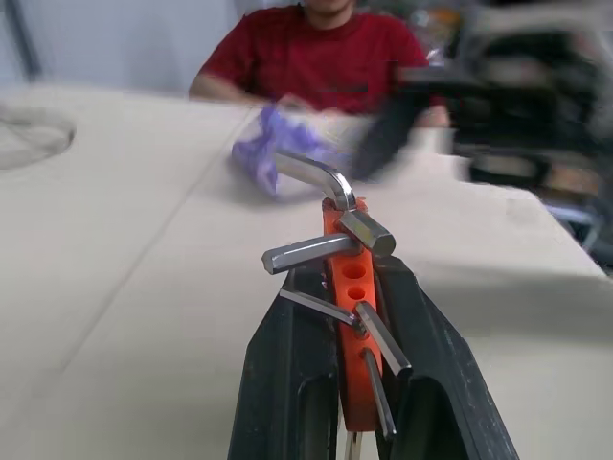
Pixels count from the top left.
- What's the straight distance from the red shirt at column 316, row 48 over to the spot at column 273, row 69? Answer in cm.
= 11.5
- What's the distance between the spot at column 84, row 369 and the holder at column 347, row 288? Answer in cm.
= 19.4
- Find the depth of the red shirt at column 316, row 48. Answer in cm.
= 90.5
- Depth reading at the loose hex key at column 312, row 173? Answer in cm.
= 9.1
